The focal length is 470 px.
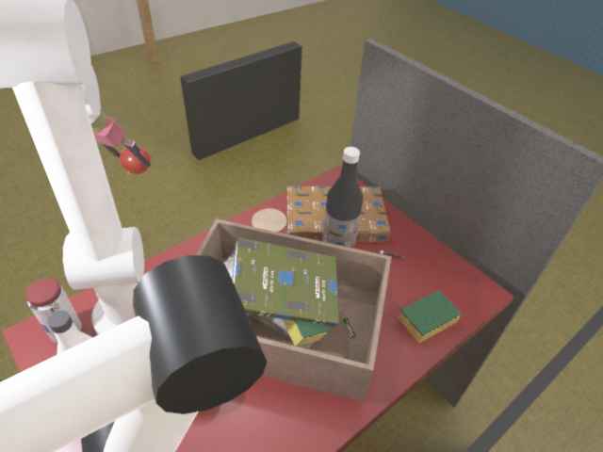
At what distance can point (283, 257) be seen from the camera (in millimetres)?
886

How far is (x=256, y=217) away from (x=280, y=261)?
329mm

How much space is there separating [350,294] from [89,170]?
59.0cm

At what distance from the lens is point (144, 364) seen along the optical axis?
16.18 inches

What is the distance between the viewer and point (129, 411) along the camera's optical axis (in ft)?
1.409

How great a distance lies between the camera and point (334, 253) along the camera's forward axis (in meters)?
0.983

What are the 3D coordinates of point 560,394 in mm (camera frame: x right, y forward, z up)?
(864, 1570, -562)

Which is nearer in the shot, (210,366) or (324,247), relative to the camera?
(210,366)

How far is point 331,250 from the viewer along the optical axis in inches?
38.57

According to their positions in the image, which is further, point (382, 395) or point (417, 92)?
point (417, 92)

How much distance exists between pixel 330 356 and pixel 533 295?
1374mm

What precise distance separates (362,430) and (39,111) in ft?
2.351

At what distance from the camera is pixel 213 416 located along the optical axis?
2.738 feet

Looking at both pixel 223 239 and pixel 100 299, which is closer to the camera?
pixel 100 299

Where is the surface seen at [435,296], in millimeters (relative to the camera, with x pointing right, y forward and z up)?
(286, 1002, -150)

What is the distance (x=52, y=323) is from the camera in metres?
0.690

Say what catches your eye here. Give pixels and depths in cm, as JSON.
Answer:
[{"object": "book", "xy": [285, 282], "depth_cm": 86.1}, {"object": "bottle", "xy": [344, 203], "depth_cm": 95.3}, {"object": "sponge", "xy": [429, 315], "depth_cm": 96.6}, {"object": "coaster", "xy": [269, 219], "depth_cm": 118.3}]

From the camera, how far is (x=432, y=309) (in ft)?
3.208
